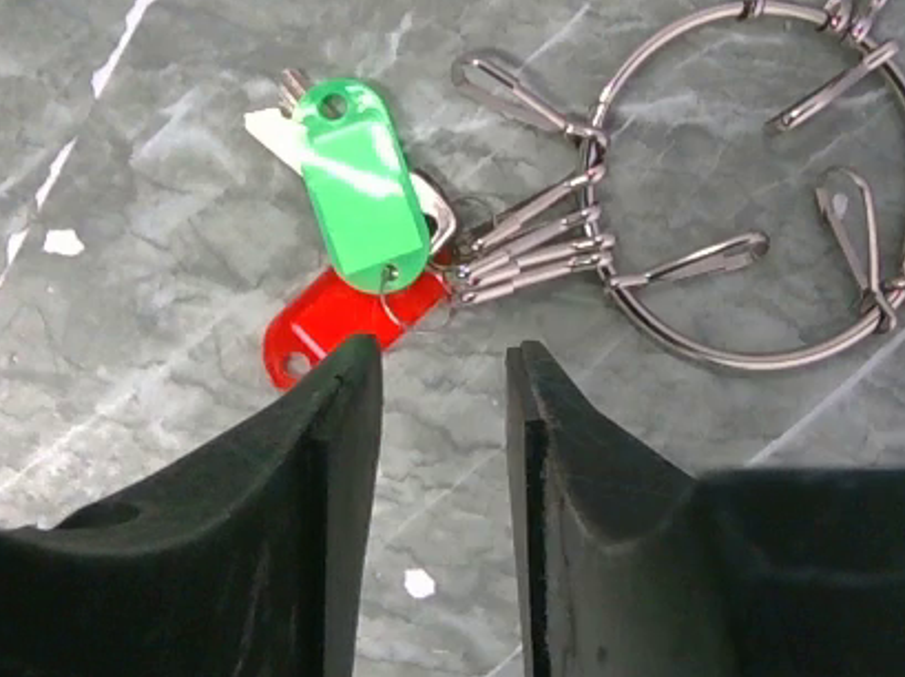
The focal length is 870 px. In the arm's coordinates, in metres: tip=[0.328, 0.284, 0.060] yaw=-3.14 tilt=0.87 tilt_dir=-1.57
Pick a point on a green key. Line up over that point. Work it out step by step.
Green key: at (361, 189)
Spot straight below the gripper: (462, 320)
Offset right in the picture ≈ -0.022 m
Offset up in the picture ≈ 0.029 m
Picture right, in the arm's axes = (cos(yaw), sin(yaw)) = (cos(-3.14), sin(-3.14)) = (-1.000, -0.002)
Picture up, in the arm's axes = (-sin(yaw), cos(yaw)) = (0.002, -1.000)
Move = offset right × picture right + offset up × picture up = -0.022 × (-1.000, -0.002) + 0.029 × (0.002, -1.000) = (0.022, -0.029) m
New position = tip + move = (0.328, 0.284) + (0.022, -0.029) = (0.350, 0.255) m
Length of the move = √(0.022² + (-0.029)²) = 0.036 m
Lined up already (within 0.02 m)? 0.036 ≥ 0.02, so no
